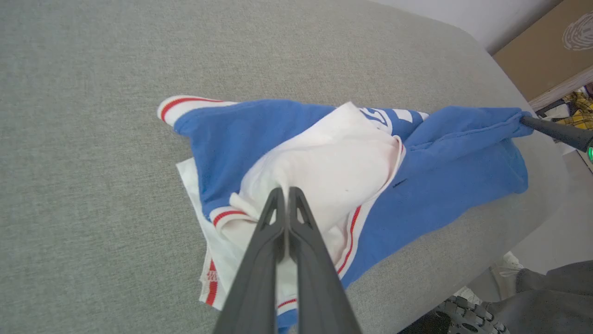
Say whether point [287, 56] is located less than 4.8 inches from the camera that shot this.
no
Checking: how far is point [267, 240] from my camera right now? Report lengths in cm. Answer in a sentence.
From the lens, point [267, 240] is about 7.4 centimeters away.
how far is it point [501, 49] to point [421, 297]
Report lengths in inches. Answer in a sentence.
The Euclidean distance from point [501, 49] to point [421, 297] measures 46.7 inches.
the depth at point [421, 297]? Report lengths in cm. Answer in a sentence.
Measured from the camera, point [421, 297] is 22.1 centimeters away.
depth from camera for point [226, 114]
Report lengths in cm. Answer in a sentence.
Looking through the camera, point [226, 114] is about 15.3 centimeters away.
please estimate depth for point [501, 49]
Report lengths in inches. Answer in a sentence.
From the lens, point [501, 49] is about 36.2 inches away.
